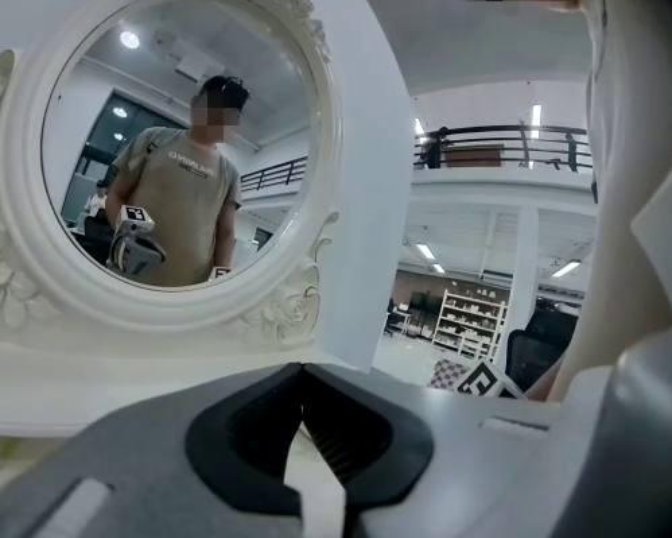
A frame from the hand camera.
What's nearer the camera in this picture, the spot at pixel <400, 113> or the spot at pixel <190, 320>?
the spot at pixel <190, 320>

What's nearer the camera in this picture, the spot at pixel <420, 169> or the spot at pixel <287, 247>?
the spot at pixel <287, 247>

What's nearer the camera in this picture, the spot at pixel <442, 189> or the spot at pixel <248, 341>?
the spot at pixel <248, 341>

